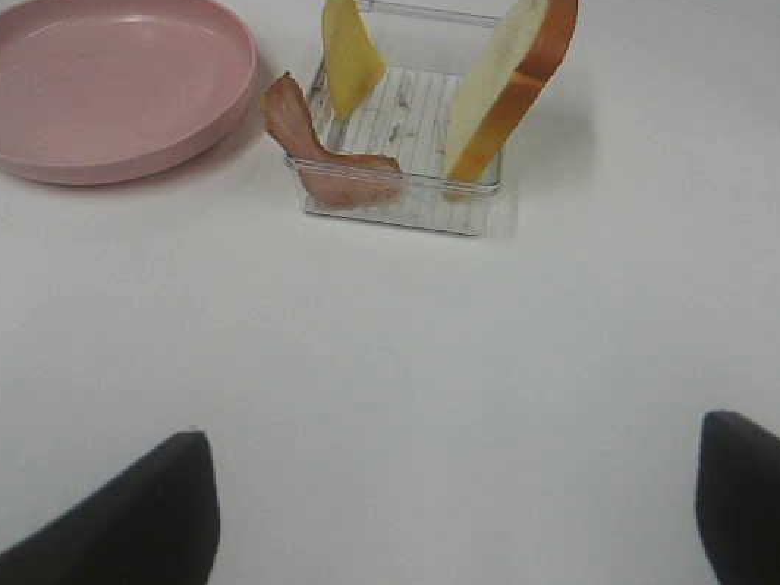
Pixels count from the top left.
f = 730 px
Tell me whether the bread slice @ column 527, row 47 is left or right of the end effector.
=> right
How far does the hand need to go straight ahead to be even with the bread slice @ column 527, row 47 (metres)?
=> 0.335
